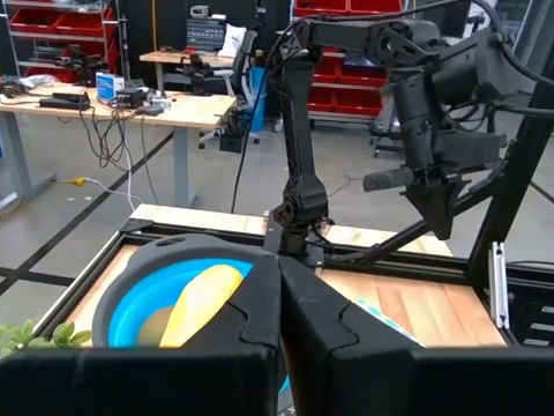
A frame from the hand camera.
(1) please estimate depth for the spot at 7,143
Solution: 248 centimeters.
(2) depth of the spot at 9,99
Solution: 207 centimeters.
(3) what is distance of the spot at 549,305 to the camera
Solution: 78 centimeters.
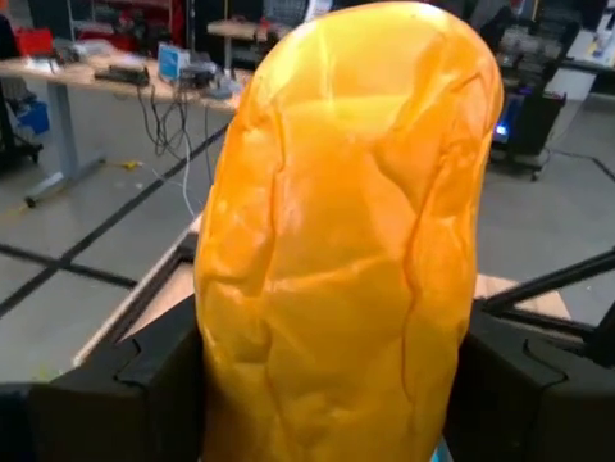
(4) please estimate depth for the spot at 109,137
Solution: 337 centimeters.
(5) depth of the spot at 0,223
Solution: 221 centimeters.
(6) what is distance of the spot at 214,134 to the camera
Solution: 369 centimeters.
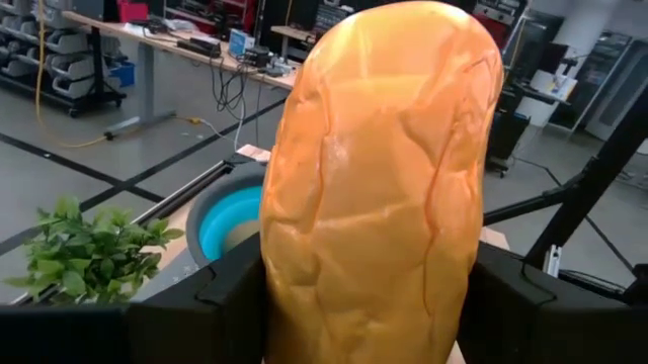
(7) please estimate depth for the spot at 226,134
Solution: 302 centimeters.
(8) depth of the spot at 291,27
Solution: 465 centimeters.
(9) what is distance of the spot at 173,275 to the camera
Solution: 32 centimeters.
